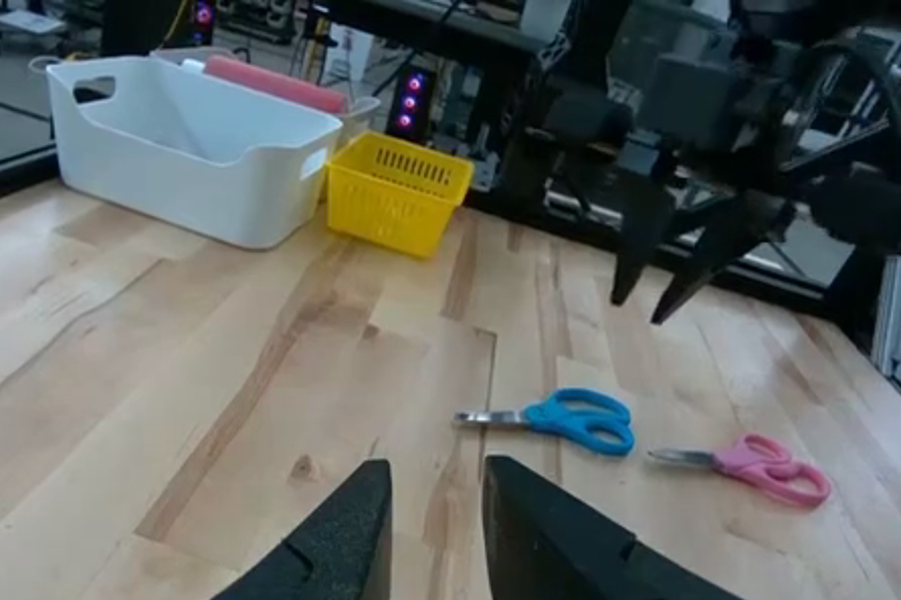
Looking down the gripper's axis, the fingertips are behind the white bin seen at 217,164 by 0.37 meters.
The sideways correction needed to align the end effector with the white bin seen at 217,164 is 0.12 meters left.
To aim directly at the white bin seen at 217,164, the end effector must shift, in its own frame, up.
